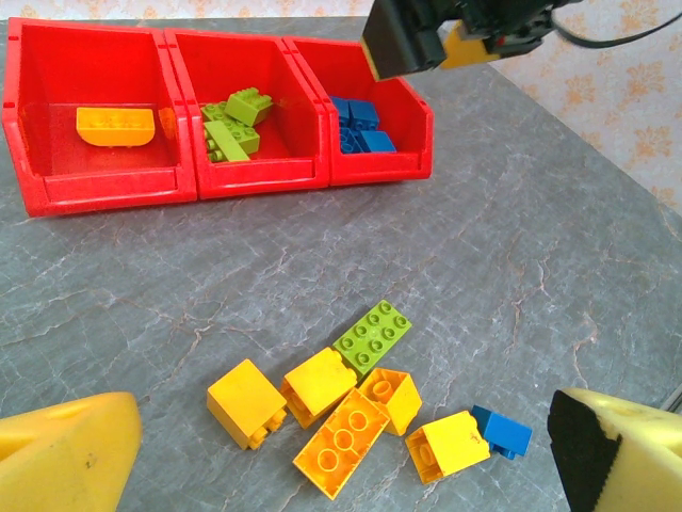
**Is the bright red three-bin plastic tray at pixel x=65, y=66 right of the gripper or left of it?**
left

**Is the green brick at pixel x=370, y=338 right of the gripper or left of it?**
right

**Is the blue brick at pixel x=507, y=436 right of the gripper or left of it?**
right

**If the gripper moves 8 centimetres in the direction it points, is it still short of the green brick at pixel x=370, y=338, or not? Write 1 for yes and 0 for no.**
1

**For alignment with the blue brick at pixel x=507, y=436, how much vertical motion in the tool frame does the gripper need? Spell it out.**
sixteen centimetres down

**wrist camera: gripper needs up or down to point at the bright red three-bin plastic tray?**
up

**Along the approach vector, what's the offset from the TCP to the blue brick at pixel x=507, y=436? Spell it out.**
thirteen centimetres

